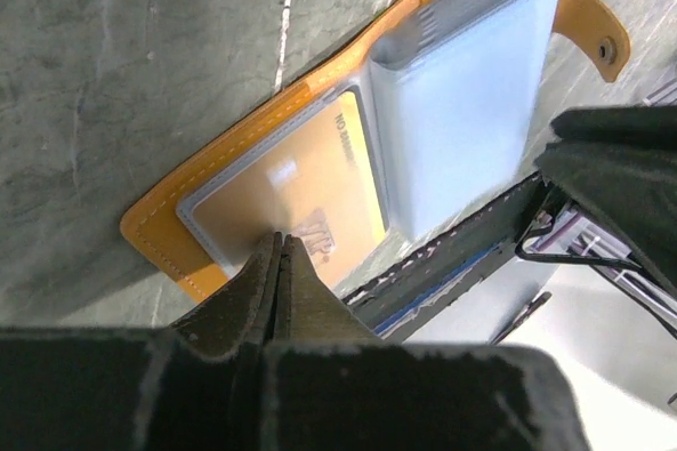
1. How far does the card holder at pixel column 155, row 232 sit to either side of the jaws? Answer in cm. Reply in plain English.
3.1 cm left.
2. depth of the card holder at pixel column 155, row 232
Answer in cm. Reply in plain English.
12.2 cm.
